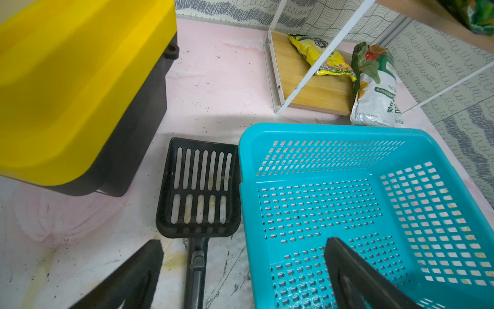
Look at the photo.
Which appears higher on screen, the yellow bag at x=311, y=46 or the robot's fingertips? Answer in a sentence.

The yellow bag at x=311, y=46 is higher in the 2D image.

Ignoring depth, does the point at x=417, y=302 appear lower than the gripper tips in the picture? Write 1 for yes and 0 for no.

1.

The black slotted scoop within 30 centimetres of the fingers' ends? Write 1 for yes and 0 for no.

1

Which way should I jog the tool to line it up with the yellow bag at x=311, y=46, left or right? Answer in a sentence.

In this image, the yellow bag sits on the gripper's right.

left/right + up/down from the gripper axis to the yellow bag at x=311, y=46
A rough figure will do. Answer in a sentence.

Move the gripper 14 centimetres to the right and 11 centimetres up.

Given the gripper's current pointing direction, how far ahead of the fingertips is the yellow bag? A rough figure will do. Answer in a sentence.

Projected onto the approach axis, the distance from the fingertips to the yellow bag comes to 36 centimetres.

